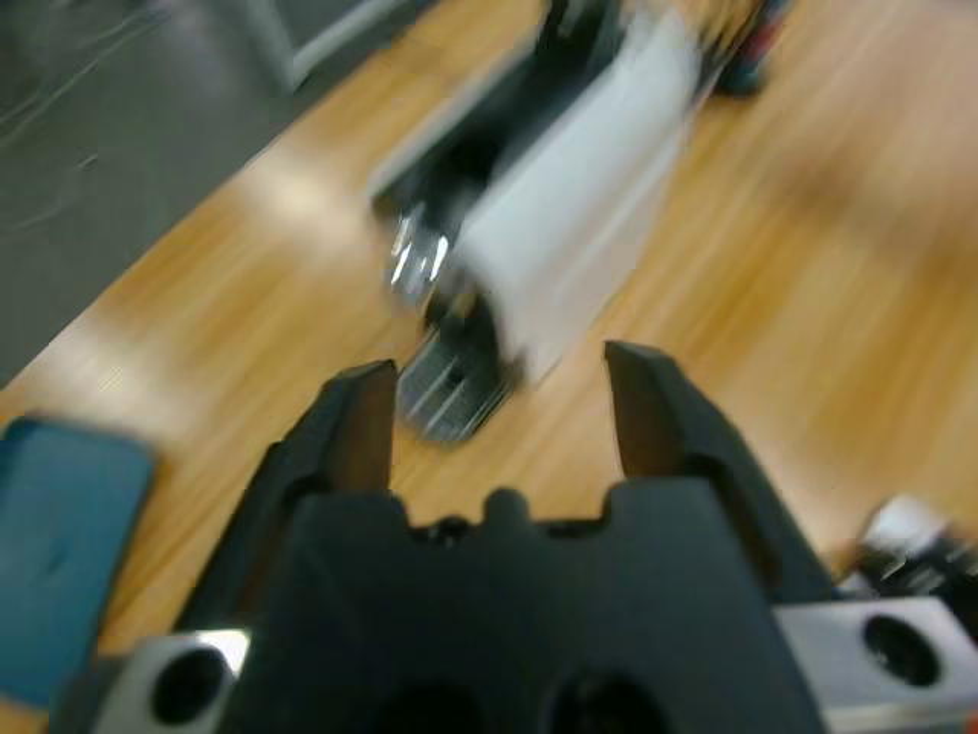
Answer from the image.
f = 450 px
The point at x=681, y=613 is 329 millimeters above the table.
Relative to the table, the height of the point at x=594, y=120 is 207 millimeters.
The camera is 379 millimeters above the table.
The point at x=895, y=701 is 329 millimeters above the table.
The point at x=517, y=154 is 213 millimeters above the table.
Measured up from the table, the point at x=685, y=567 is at 326 millimeters.
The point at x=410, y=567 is 326 millimeters above the table.
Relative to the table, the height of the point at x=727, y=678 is 332 millimeters.
